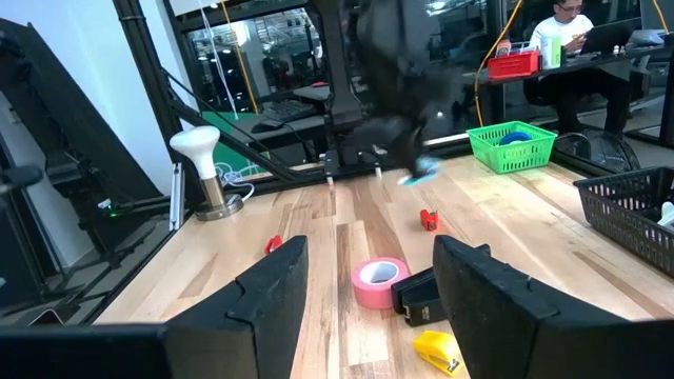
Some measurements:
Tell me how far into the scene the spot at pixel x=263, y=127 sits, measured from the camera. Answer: Approximately 47.5 inches.
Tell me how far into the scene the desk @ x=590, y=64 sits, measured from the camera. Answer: Approximately 86.0 inches.
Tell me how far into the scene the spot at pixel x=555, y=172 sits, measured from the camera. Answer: Approximately 23.0 inches.
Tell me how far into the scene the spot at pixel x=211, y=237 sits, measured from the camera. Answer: Approximately 23.8 inches.
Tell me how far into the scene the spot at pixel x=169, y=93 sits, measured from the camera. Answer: Approximately 26.0 inches.
